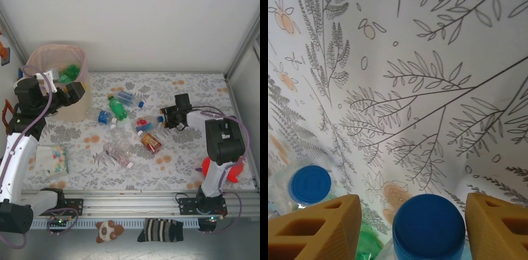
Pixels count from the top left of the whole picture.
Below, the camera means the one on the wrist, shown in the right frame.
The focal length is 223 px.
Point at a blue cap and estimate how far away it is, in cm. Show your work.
Position in the image: (429, 223)
Edges: (392, 226), (465, 226)
Span in pixels = 465 − 392 = 73 px
Physical span ≈ 2.9 cm
Distance = focal length × physical span ÷ span in pixels = 223 × 2.9 ÷ 73 = 8.9 cm
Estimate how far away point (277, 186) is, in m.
0.211
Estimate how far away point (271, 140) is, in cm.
33.4
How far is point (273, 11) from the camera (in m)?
0.129
